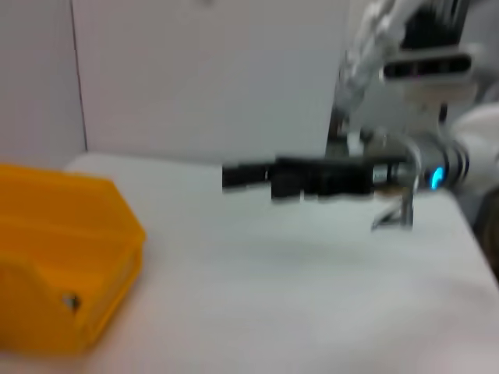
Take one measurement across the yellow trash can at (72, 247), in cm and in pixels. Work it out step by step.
Physical size ≈ 16.7 cm
Endpoints: (72, 174), (72, 354)
Size in pixels = 354 - 174 = 180 px
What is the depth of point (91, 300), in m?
0.397
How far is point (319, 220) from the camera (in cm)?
64.5
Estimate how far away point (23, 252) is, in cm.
50.6
